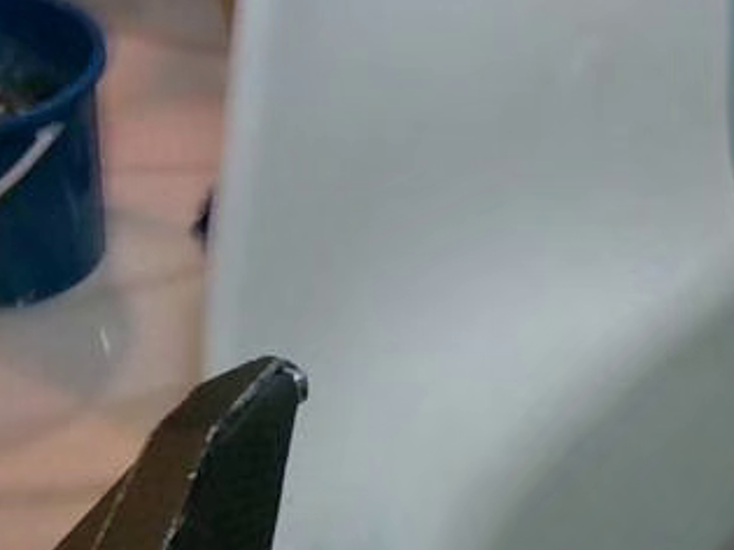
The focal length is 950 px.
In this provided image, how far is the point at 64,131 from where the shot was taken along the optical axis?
1.00 meters

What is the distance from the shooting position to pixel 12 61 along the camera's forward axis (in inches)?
45.38

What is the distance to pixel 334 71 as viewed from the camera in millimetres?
419

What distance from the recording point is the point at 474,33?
0.46m

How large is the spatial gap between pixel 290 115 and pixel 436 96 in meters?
0.08

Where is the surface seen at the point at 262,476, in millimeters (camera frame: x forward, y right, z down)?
(101, -10, 21)

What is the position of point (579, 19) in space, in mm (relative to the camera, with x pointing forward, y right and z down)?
(503, 115, -139)

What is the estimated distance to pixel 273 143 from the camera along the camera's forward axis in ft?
1.33

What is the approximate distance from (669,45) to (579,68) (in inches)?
2.85

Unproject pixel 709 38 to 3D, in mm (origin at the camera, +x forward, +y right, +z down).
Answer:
(556, 209, -146)

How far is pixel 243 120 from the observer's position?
397 mm

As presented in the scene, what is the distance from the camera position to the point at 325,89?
41.8 centimetres

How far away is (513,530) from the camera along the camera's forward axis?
1.665 feet

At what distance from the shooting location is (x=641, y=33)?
53.3 centimetres

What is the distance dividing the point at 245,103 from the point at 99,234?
2.756ft

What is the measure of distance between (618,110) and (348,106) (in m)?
0.20
